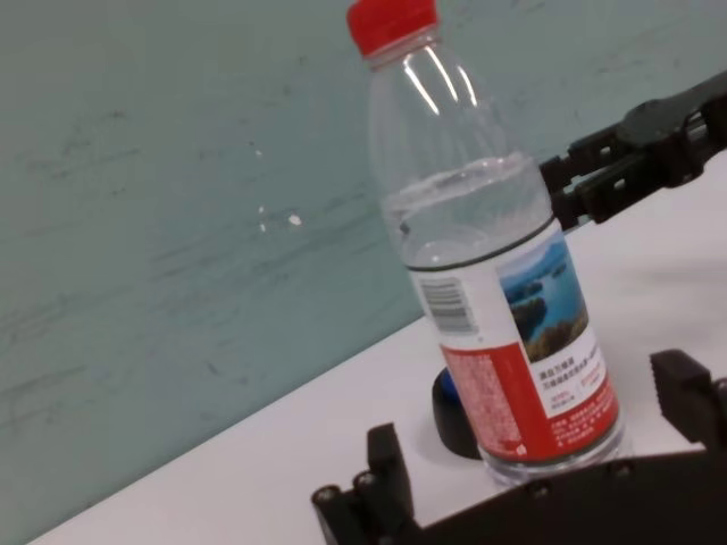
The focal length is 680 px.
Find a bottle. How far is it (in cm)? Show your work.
Position in the image: (475, 232)
Endpoints: (402, 259), (550, 204)
Size in pixels = sqrt((550 - 402)^2 + (259 - 204)^2) = 158 px
Actual size ≈ 6.1 cm
Distance = focal length * actual size / size in pixels = 680 * 6.1 / 158 = 26.3 cm
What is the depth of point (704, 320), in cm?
41.7
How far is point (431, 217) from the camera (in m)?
0.256
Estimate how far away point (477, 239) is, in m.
0.252
